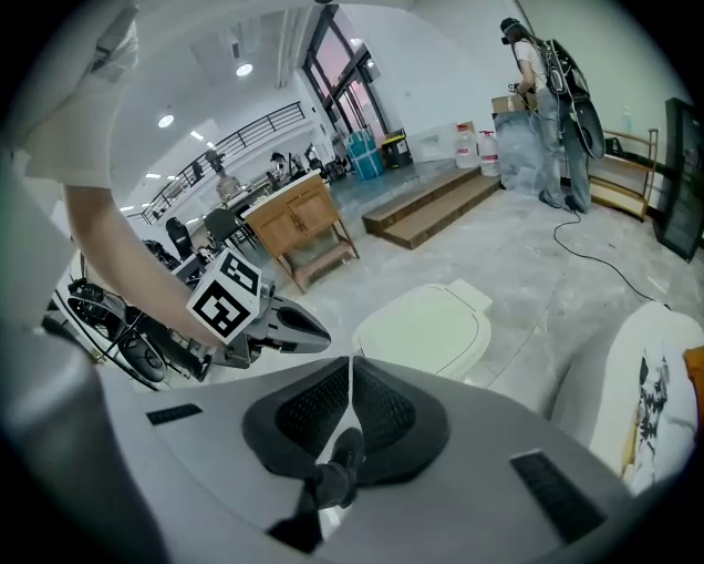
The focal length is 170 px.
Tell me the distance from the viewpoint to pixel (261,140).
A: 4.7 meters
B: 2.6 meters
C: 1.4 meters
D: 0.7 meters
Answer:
A
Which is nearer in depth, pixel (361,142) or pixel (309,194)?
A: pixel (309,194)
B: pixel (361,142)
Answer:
A
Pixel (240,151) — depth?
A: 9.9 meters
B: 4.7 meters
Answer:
B
